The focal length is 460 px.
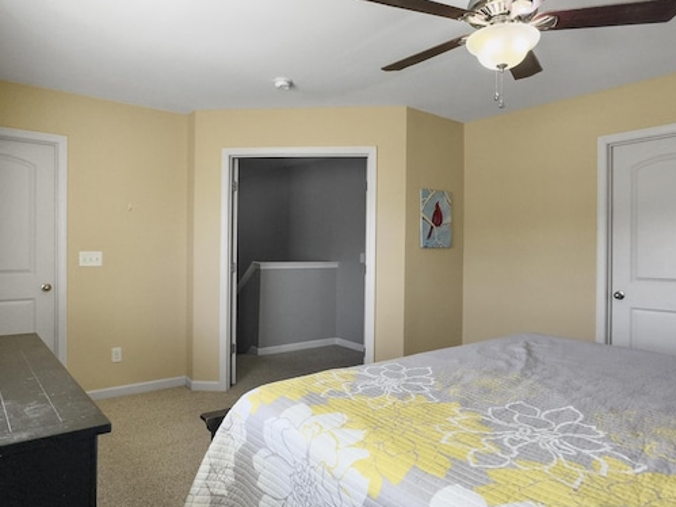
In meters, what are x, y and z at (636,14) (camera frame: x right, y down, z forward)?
(1.02, -0.82, 1.56)

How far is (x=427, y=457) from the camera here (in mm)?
996

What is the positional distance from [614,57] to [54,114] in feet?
12.3

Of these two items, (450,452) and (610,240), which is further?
(610,240)

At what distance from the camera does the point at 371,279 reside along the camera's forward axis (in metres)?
3.63

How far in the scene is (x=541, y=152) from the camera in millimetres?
3572

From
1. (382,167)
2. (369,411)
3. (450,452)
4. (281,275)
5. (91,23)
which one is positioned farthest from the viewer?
(281,275)

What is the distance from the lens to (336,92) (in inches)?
130

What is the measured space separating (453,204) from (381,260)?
3.00 feet

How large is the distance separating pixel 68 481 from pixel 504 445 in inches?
38.6

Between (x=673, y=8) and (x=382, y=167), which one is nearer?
(x=673, y=8)

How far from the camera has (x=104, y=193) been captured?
3.55 m

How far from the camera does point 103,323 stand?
3537 mm

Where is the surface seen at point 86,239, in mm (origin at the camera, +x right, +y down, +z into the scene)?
(-1886, -106, 3472)

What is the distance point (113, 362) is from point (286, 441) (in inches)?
113

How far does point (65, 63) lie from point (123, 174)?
0.95m

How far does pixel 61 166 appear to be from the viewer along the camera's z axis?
11.1 feet

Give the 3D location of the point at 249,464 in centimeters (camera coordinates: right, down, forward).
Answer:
(-25, 60, 130)

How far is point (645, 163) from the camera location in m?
3.03

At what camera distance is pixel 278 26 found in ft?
7.80

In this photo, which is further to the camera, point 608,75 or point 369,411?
point 608,75

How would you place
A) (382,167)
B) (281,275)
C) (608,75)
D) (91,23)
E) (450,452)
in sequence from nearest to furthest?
1. (450,452)
2. (91,23)
3. (608,75)
4. (382,167)
5. (281,275)

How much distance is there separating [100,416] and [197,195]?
2.84m
